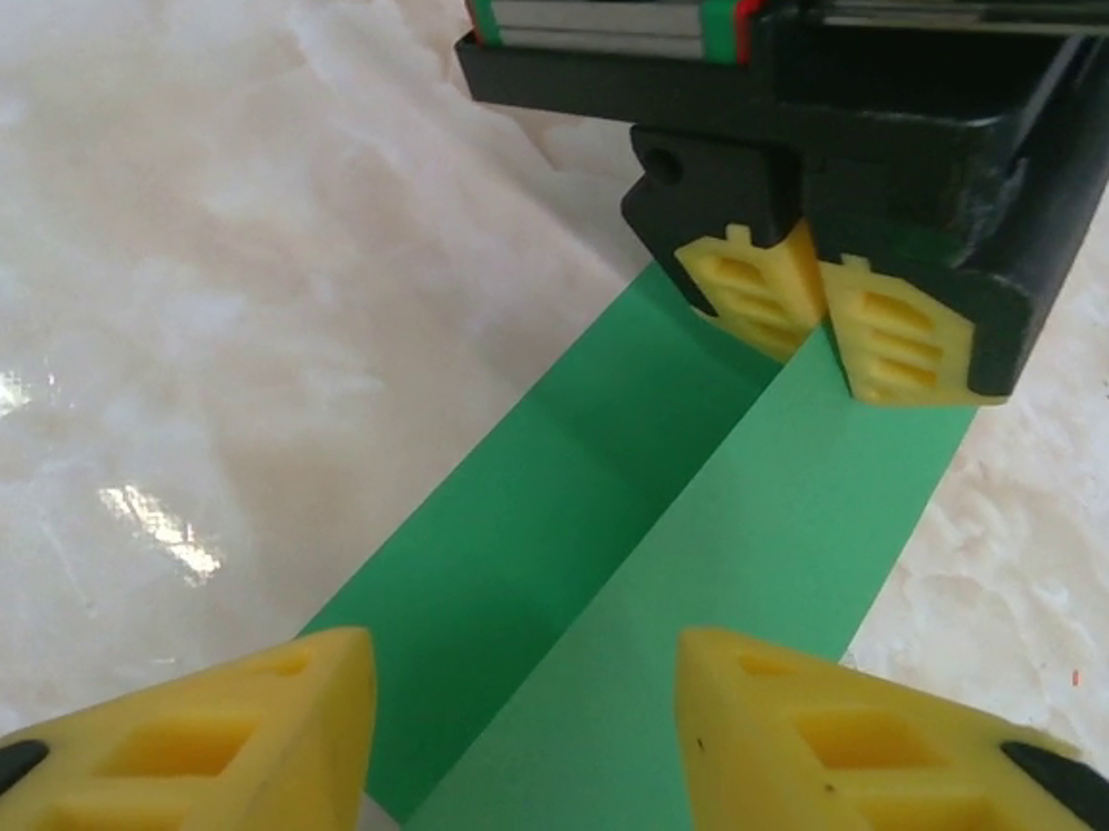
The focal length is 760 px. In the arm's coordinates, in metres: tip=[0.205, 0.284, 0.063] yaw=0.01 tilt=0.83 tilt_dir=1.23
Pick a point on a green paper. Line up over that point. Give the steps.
Green paper: pixel (486, 576)
Spot straight below the gripper: (421, 652)
Error right in the picture ≈ 0.012 m
Error up in the picture ≈ 0.015 m
Picture right, in the arm's axes = (cos(yaw), sin(yaw)) = (cos(0.01), sin(0.01)) = (1.000, 0.010)
Picture up, in the arm's axes = (-sin(yaw), cos(yaw)) = (-0.010, 1.000)
Move = error right × picture right + error up × picture up = 0.012 × (1.000, 0.010) + 0.015 × (-0.010, 1.000) = (0.012, 0.015) m
Target = tip + move = (0.205, 0.284) + (0.012, 0.015) = (0.217, 0.299) m
Length of the move = √(0.012² + 0.015²) = 0.019 m
Already lined up (within 0.02 m)? 0.019 < 0.02, so yes
